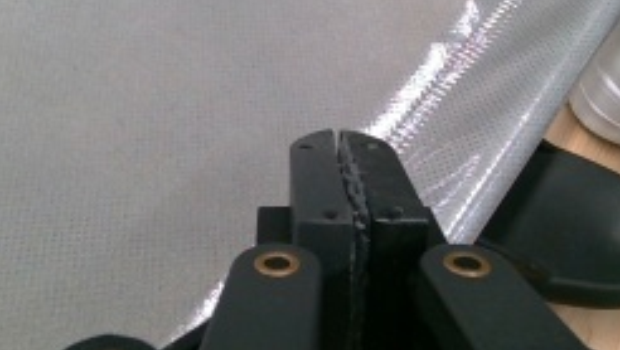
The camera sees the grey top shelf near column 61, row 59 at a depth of 5.9 inches.
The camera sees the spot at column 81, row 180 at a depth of 5.4 inches.
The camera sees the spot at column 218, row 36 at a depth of 6.2 inches.
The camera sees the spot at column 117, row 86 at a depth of 5.9 inches.
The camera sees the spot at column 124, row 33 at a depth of 6.1 inches.
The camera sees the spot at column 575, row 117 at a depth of 15.0 inches.
